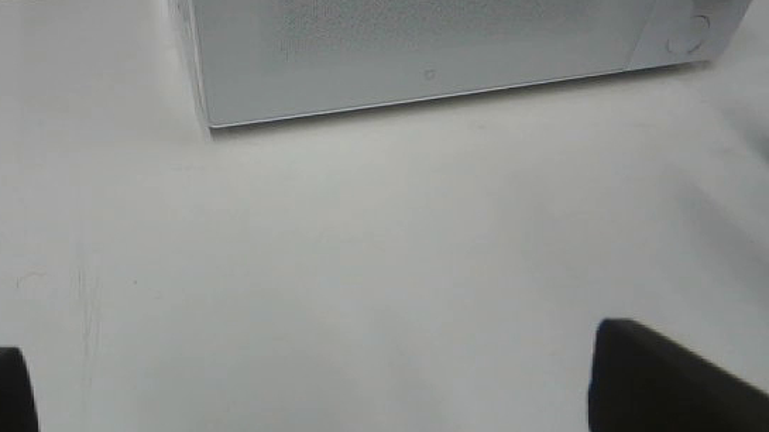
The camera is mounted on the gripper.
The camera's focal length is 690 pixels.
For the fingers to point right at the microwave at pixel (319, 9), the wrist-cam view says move up.
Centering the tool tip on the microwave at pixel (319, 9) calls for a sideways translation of 9 millimetres right.
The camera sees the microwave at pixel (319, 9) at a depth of 474 millimetres.
